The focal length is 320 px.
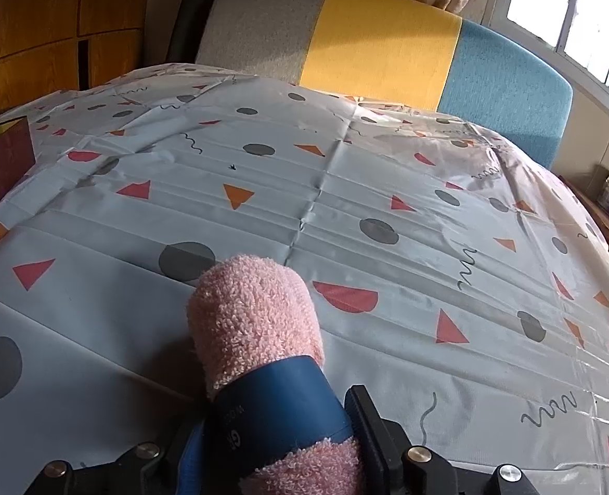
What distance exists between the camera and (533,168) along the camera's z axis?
1.419 feet

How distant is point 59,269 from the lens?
13.7cm

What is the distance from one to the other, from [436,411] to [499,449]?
0.044 m

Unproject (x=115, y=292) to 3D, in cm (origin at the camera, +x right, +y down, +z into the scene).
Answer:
(-9.2, 1.9, 13.7)

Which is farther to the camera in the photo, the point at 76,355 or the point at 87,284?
the point at 87,284

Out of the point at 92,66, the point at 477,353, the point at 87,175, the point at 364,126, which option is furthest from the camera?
the point at 92,66

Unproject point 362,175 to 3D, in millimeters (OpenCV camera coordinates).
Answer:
(56, -71, 305)

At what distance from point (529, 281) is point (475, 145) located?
1.059 feet

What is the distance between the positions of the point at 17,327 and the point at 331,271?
0.173 meters

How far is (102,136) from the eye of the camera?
281mm

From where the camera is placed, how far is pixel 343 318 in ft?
0.521

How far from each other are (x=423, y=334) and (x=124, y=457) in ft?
0.503

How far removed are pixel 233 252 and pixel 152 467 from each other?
5.08 inches

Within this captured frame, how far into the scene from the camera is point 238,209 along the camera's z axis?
0.212 meters

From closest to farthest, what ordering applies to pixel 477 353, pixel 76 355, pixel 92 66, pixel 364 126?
pixel 76 355, pixel 477 353, pixel 364 126, pixel 92 66

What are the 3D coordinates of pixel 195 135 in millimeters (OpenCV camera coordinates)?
(-109, -119, 304)

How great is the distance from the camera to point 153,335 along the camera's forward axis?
124mm

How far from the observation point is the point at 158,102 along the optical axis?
0.412 metres

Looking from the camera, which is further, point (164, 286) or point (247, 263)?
point (164, 286)

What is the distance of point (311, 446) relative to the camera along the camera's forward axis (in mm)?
75

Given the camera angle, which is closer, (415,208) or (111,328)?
(111,328)

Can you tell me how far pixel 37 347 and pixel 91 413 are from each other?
4.5 cm

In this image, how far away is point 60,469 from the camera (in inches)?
1.91
